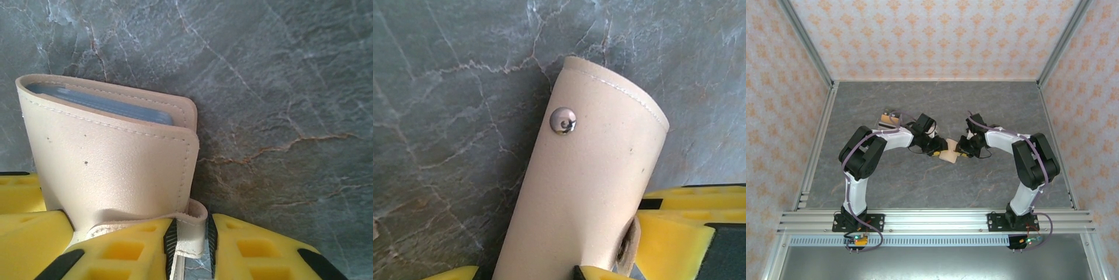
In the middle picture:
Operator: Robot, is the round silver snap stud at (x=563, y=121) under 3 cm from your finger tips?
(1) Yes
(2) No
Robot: 2
